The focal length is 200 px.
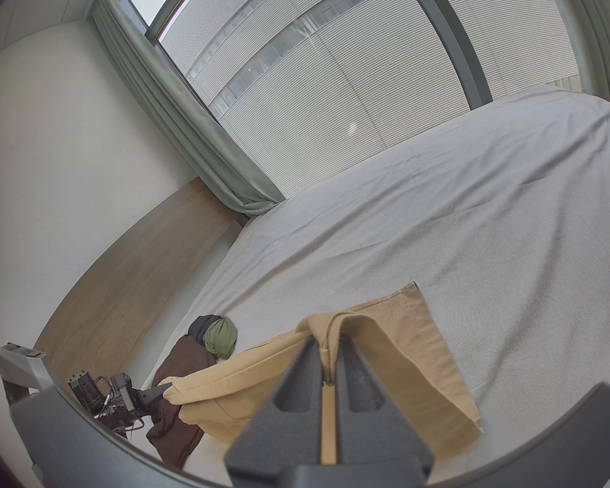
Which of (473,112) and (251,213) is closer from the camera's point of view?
(473,112)

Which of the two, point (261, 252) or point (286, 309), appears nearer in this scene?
point (286, 309)

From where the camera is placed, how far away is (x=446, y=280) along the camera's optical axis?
258mm

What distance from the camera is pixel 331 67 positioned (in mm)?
777

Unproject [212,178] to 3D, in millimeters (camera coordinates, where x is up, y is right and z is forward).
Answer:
(402, -595, 1170)

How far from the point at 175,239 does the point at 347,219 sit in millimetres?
952

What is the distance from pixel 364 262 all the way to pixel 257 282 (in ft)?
1.201

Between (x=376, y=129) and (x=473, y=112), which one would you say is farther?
(x=376, y=129)

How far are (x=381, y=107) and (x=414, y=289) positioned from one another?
979mm

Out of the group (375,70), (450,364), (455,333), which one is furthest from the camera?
(375,70)

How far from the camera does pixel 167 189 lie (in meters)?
1.085

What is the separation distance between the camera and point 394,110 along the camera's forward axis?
828 mm

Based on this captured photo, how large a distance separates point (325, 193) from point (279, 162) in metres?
0.483

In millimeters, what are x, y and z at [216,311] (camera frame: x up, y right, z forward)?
(-244, -319, 676)

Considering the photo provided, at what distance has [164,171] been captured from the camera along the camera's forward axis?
109.0 cm

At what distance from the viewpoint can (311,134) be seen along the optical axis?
3.388 ft

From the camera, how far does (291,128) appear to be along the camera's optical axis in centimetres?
104.2

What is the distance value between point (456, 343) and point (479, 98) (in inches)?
42.48

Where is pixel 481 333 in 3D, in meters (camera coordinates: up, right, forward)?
(-0.115, 0.211, 0.176)

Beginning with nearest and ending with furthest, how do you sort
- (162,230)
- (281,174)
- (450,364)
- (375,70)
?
(450,364) < (375,70) < (162,230) < (281,174)

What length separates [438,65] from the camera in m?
0.609

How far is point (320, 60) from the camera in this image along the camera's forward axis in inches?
30.15

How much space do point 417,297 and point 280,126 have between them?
1.138 meters
